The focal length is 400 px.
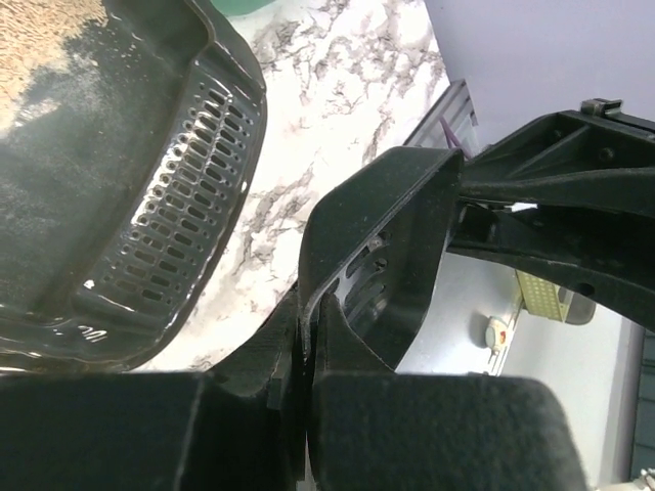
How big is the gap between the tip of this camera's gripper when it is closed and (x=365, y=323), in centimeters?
5.6

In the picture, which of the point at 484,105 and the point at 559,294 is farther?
the point at 559,294

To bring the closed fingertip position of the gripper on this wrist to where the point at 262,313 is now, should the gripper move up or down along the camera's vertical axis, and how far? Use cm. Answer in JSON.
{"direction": "down", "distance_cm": 4.4}

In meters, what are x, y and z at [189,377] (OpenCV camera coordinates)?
(-0.012, 0.011, 0.033)

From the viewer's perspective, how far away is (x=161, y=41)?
0.30m

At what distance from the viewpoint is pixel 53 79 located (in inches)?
10.32

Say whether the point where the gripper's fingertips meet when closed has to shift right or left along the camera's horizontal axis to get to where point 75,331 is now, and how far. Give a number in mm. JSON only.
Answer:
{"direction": "left", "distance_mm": 128}

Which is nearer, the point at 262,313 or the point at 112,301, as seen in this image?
the point at 112,301

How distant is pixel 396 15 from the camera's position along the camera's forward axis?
1.865ft

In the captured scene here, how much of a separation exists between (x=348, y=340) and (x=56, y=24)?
301 mm

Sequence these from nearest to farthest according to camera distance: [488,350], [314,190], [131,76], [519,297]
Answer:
[131,76], [314,190], [488,350], [519,297]

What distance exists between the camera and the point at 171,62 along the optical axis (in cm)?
31.7

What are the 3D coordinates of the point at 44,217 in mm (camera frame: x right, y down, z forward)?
(-189, -22, 261)

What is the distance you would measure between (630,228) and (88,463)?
219mm

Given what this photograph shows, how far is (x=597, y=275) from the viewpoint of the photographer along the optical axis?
0.18 metres

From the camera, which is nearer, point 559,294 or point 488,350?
point 488,350

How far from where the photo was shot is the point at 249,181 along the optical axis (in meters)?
0.30

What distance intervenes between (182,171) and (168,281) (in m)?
0.07

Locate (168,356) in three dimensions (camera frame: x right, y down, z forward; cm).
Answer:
(-13.5, 8.8, 33.0)

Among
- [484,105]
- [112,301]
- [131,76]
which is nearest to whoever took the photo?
[112,301]

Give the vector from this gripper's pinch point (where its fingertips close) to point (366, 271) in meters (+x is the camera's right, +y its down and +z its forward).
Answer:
(0.023, -0.009, 0.036)

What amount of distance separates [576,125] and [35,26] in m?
0.32

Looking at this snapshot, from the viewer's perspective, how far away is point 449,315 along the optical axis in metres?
0.70

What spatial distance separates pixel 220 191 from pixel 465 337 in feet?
2.00

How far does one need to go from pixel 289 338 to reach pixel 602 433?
91.81 inches

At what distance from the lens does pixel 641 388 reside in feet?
6.36

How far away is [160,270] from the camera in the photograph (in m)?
0.25
